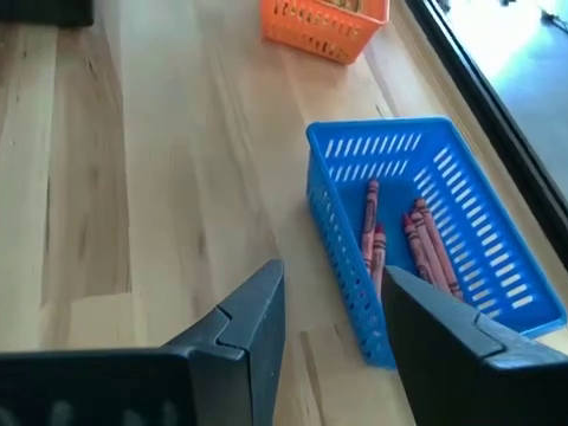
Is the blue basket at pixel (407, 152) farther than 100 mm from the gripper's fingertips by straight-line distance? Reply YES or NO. YES.
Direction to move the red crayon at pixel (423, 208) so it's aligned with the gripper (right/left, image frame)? Left.
